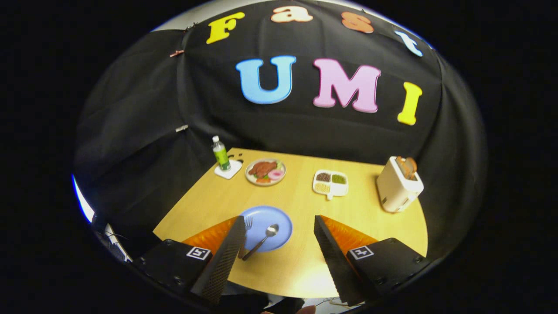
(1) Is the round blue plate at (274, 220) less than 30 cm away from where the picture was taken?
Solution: Nope
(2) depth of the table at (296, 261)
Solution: 33.5 cm
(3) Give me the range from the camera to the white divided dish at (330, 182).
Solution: 62.7 cm
